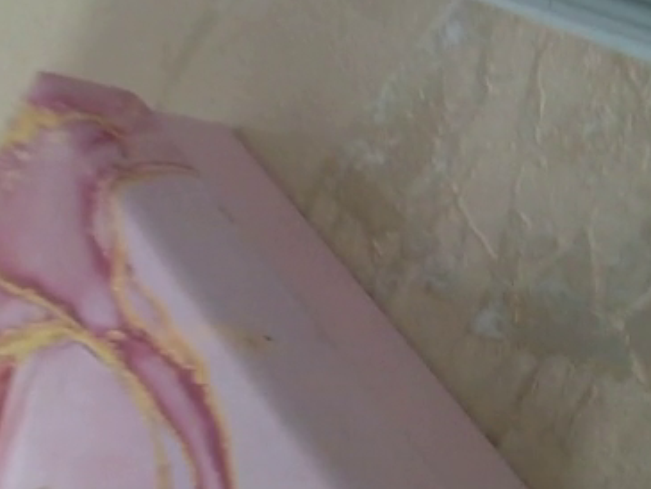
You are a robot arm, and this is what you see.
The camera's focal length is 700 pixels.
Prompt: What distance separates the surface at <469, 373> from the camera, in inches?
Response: 6.8

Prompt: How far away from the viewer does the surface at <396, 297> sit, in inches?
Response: 7.1

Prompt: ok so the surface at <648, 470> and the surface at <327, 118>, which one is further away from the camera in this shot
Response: surface at <327, 118>

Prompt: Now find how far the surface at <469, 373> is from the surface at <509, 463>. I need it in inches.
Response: 0.9

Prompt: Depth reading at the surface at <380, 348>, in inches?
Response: 6.5

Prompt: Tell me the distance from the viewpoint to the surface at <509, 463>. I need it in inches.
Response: 6.6

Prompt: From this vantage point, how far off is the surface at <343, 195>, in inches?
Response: 7.3

